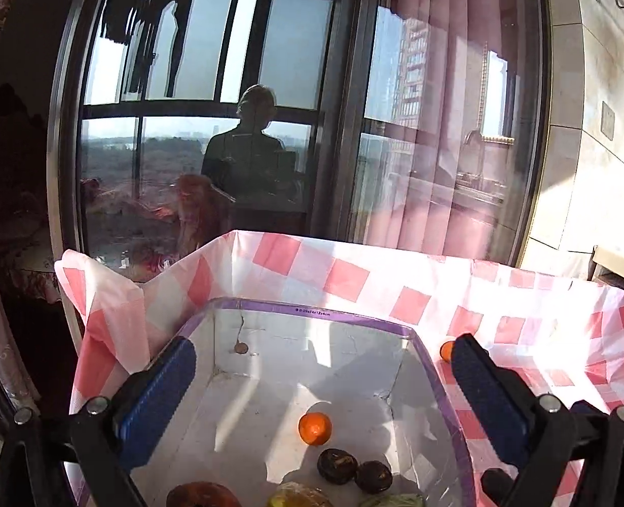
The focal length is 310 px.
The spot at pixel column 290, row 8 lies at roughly 0.450 m from the camera.
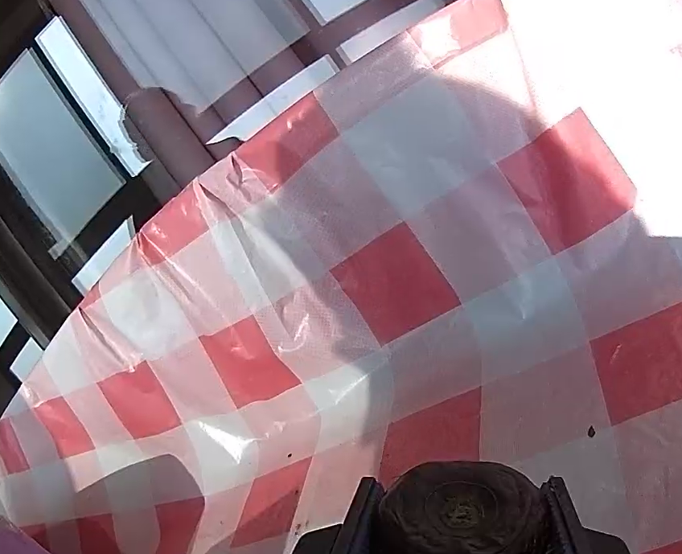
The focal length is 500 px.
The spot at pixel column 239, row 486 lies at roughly 0.314 m from the camera.
